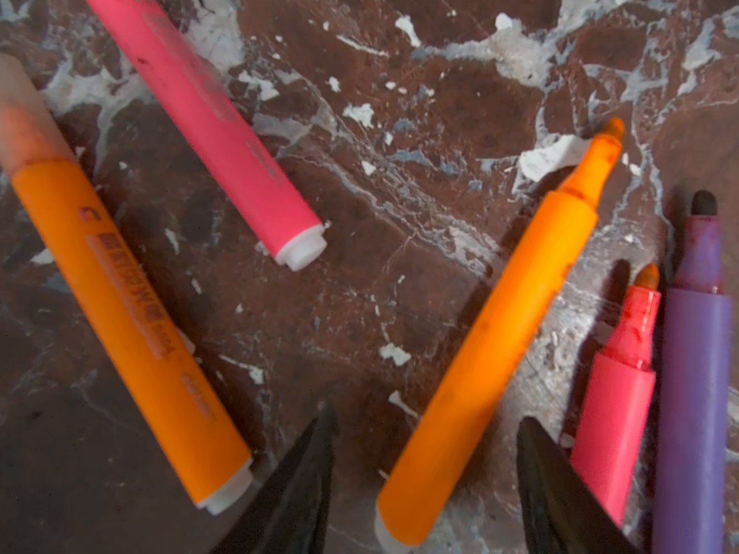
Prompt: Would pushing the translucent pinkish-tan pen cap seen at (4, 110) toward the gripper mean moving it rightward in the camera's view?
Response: yes

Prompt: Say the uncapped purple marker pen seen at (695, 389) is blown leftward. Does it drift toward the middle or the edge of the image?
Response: the middle

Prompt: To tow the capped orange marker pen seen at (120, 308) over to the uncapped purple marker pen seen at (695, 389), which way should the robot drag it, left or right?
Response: right

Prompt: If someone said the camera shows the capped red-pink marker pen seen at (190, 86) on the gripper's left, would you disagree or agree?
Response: agree

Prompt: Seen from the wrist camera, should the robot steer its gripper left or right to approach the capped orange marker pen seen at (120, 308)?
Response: left

